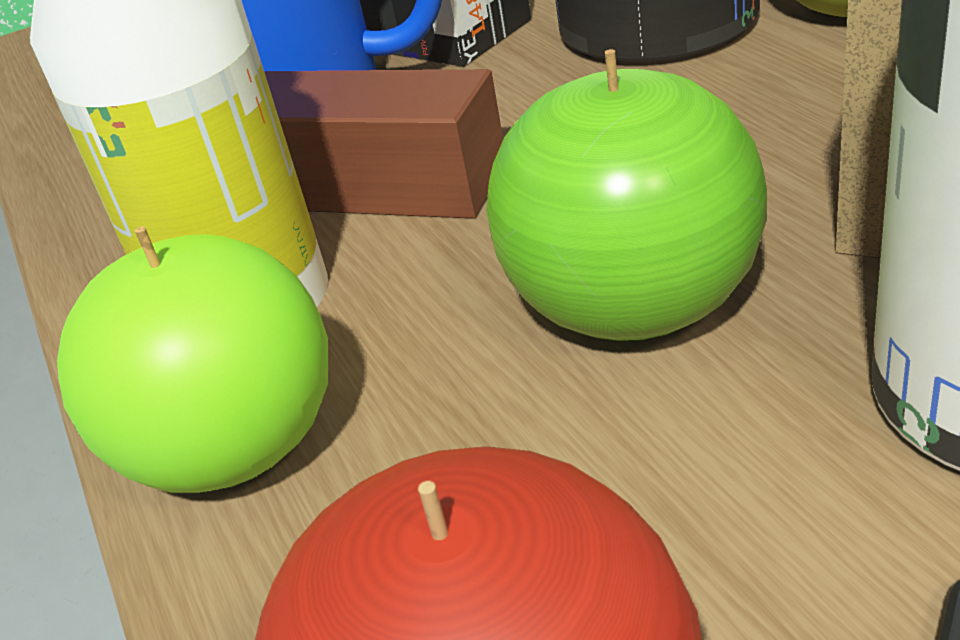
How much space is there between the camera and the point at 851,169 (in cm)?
29.1

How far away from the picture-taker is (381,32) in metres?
0.43

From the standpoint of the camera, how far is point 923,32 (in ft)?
0.63

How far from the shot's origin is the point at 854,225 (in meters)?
0.30

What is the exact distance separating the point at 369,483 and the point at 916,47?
0.419 ft

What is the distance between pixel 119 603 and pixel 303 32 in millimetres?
233

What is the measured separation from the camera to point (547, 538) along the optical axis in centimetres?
15.7

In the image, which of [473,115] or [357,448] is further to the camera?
[473,115]

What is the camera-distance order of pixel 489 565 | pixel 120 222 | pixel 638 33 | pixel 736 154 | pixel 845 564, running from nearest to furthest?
pixel 489 565 < pixel 845 564 < pixel 736 154 < pixel 120 222 < pixel 638 33

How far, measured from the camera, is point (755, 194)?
26.3cm

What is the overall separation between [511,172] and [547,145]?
0.01 m

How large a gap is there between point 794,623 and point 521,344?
114 millimetres

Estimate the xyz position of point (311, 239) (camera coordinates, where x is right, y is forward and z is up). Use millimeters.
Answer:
(-52, 328, 25)

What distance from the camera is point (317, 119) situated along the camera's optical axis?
35.2 cm

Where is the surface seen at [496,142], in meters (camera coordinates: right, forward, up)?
(0.006, 0.370, 0.062)

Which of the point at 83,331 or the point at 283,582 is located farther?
the point at 83,331

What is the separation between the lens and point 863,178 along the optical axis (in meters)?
0.29
